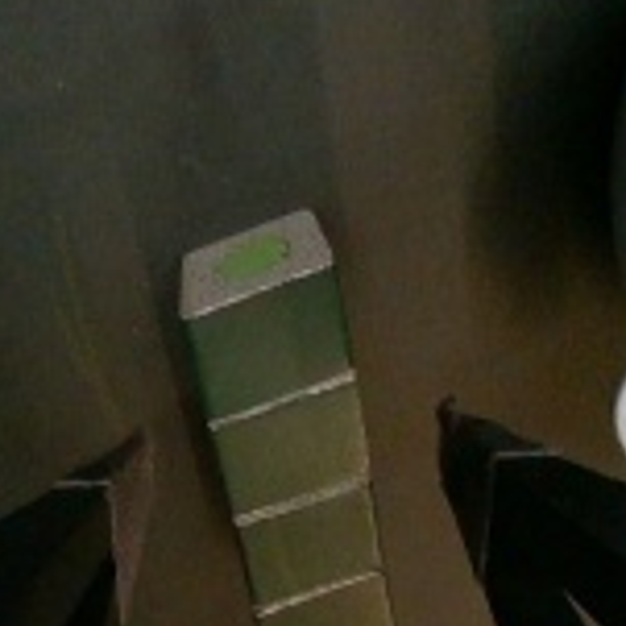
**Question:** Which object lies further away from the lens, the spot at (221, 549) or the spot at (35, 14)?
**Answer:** the spot at (221, 549)

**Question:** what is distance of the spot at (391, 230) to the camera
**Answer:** roughly 7.5 inches

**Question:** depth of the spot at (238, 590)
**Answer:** roughly 8.5 inches

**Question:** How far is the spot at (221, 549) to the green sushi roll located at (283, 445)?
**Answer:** roughly 2.5 inches

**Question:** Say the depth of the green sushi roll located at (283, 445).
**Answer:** roughly 6.3 inches

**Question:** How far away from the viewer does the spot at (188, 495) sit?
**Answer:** roughly 8.0 inches

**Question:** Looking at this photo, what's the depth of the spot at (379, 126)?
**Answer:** roughly 7.1 inches

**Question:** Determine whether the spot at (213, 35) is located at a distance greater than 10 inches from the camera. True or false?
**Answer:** false

